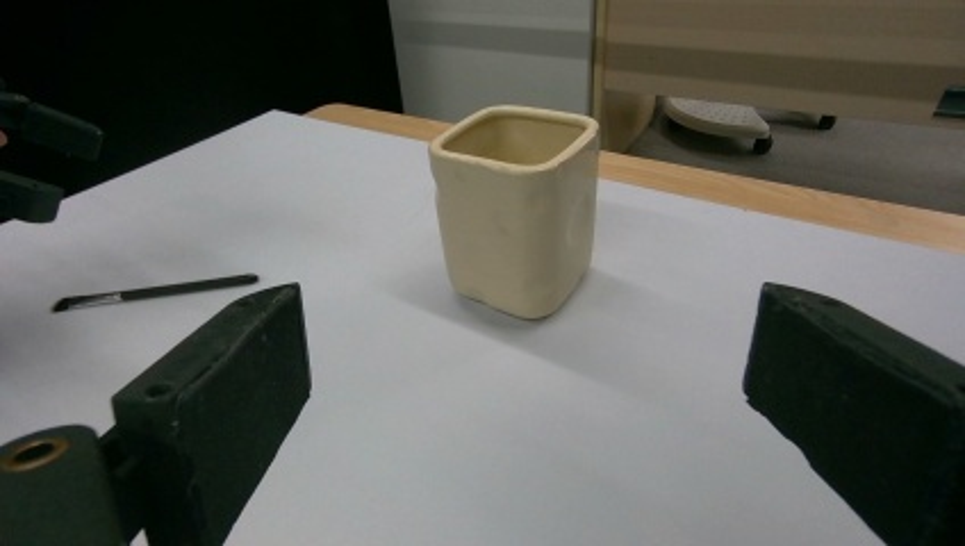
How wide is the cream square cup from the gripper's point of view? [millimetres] 95mm
